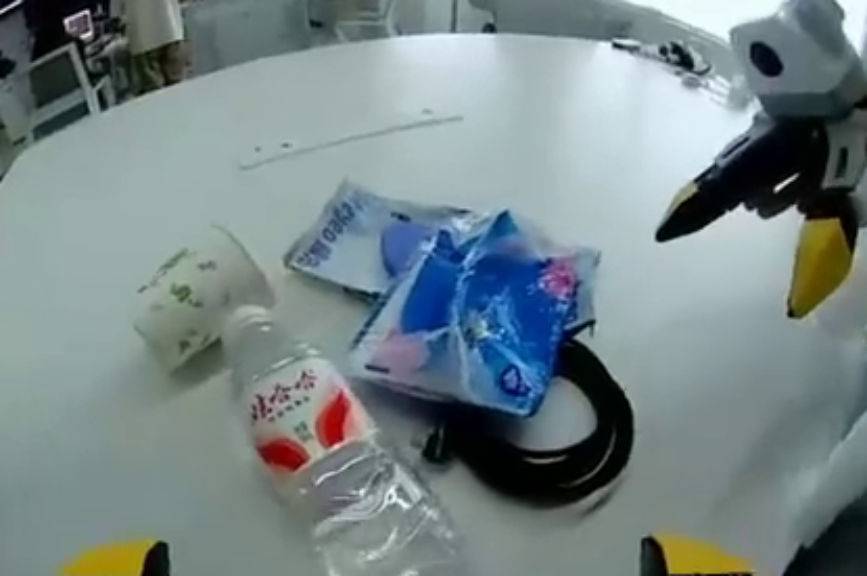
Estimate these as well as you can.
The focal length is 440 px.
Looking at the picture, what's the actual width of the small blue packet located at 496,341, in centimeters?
Roughly 10.7 cm.
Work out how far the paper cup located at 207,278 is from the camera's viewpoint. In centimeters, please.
I'd estimate 23.5 cm.
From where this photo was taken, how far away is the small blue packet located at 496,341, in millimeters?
That's 235 mm.
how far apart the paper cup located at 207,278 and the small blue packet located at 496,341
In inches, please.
~6.6 in
